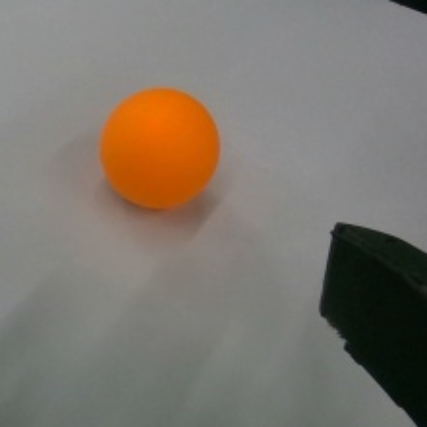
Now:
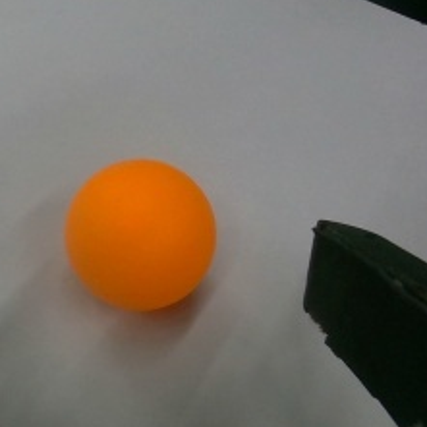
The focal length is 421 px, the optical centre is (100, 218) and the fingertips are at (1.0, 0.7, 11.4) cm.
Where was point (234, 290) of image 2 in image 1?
[235, 203]
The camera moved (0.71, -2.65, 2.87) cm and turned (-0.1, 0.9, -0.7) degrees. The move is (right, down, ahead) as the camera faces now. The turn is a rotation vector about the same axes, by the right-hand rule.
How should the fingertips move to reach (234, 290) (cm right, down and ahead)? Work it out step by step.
Match in image 1: (235, 203)
Lens distortion: small
With the camera's turn undone = (235, 203) rotated by (0.1, -0.9, 0.7) degrees = (228, 204)
Disparity in y = 204 − 290 = -86 px
Pixels from centre = 204 − 218 = -14 px
Depth = (focal length × move down − pixels from centre × move ahead) / disparity = (421 × (-2.65) − (-14) × 2.87) / (-86) = (-1115.65 − (-40.18)) / (-86) = -1075.47 / (-86) = 12.5 cm
Right of the camera = (x − centre x) × depth / focal length = (234 − 100) × 12.5 / 421 = 4.0 cm
Down from the camera = (y − centre y) × depth / focal length = (290 − 218) × 12.5 / 421 = 2.1 cm
Offset = (right, down, depth) − fingertips = (4.0, 2.1, 12.5) − (1.0, 0.7, 11.4) = (3.0, 1.4, 1.1) cm
Is that point where the fingertips would close? maybe
